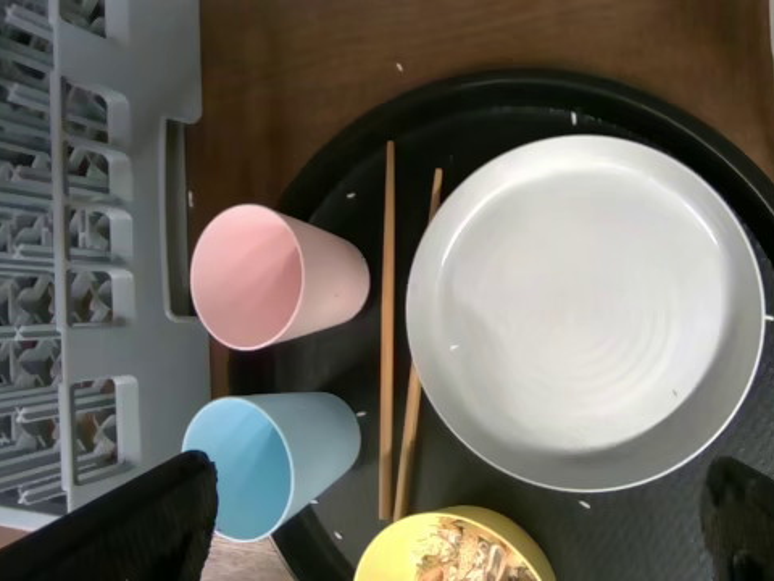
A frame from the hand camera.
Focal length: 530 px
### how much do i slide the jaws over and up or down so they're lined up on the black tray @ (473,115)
Translate 0.3 inches right and 1.4 inches up.

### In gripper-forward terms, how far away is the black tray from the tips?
That'd be 10.3 inches.

